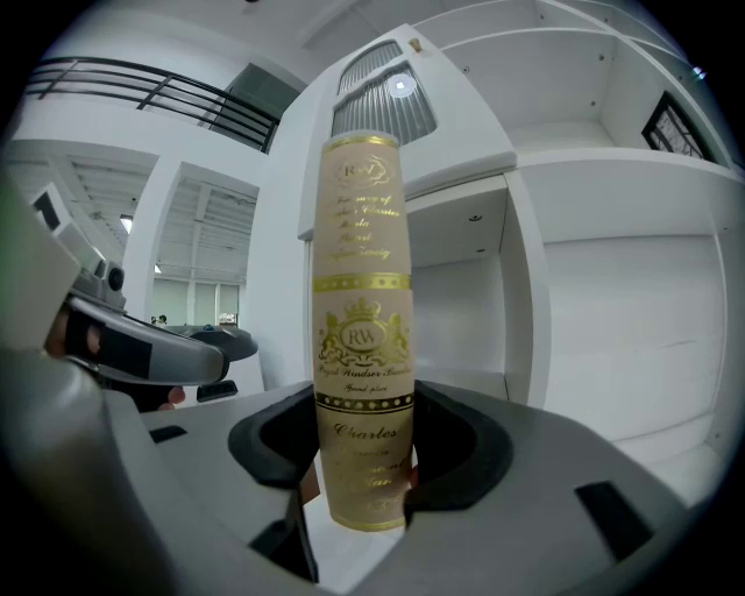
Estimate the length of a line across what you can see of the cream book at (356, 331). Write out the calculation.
Actual size ≈ 4.1 cm
Opposite edges: (312, 332), (411, 331)
Apparent size = √((411 − 312)² + (332 − 331)²) = 99 px
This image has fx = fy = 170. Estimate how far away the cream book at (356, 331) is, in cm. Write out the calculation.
Distance = focal length × actual size ÷ apparent size = 170 × 4.1 ÷ 99 = 7.0 cm
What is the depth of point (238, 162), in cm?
121.9
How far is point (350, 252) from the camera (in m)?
0.07
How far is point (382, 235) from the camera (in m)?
0.07
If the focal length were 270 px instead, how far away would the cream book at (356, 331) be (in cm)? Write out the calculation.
Distance = focal length × actual size ÷ apparent size = 270 × 4.1 ÷ 99 = 11.2 cm
